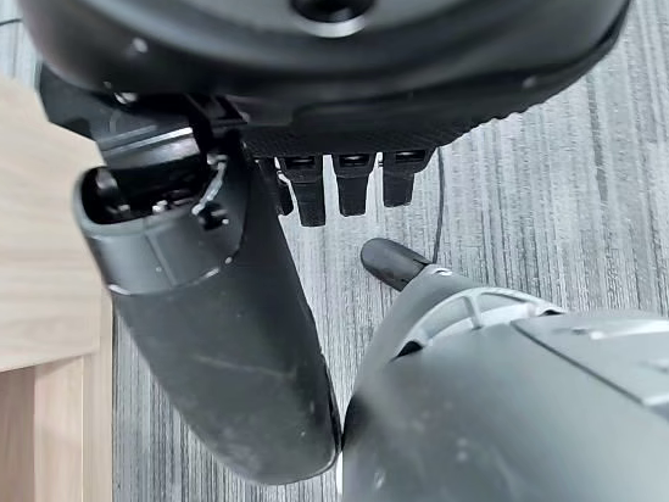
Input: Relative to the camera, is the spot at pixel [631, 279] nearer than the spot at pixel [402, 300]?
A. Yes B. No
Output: B
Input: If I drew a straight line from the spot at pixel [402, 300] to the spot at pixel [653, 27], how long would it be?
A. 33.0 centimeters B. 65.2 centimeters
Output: B
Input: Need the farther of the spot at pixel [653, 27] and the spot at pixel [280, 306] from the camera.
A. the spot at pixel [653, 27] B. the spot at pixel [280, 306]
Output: A
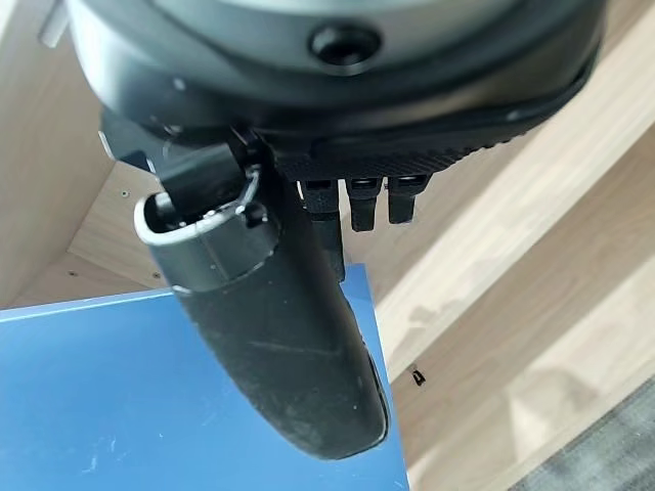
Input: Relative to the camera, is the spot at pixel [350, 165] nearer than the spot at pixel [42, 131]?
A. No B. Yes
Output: B
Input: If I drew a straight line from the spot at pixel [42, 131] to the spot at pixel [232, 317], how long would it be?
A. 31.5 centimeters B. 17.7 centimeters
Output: A
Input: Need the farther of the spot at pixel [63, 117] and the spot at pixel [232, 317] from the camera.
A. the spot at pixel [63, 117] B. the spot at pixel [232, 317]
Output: A
